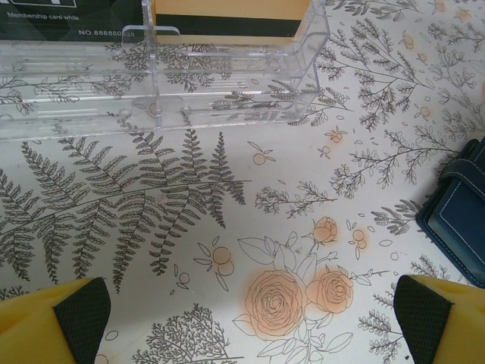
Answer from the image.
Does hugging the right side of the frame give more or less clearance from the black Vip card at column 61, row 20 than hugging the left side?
more
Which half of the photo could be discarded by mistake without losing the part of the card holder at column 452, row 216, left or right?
left
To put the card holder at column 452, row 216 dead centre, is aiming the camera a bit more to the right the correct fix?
yes
